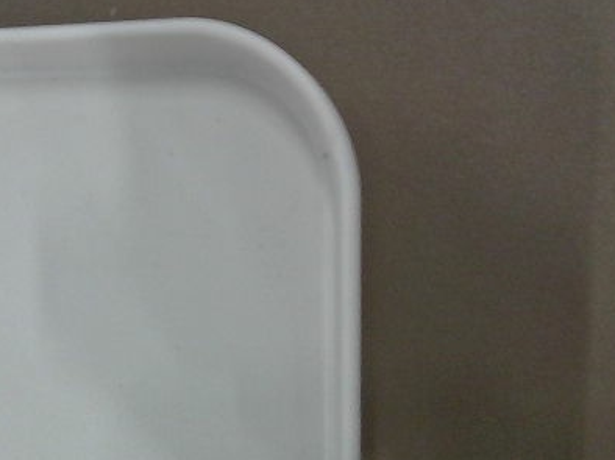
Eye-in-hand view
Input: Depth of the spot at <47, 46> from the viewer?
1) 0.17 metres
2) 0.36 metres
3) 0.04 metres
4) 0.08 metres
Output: 1
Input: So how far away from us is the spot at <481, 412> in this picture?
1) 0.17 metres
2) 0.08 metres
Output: 1
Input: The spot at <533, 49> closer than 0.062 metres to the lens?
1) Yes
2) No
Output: 2
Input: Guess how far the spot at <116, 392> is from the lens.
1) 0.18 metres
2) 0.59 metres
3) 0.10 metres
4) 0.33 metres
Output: 1
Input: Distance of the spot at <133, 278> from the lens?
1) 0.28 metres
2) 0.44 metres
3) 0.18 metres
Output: 3
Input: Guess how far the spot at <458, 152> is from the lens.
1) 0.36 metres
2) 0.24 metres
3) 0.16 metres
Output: 3
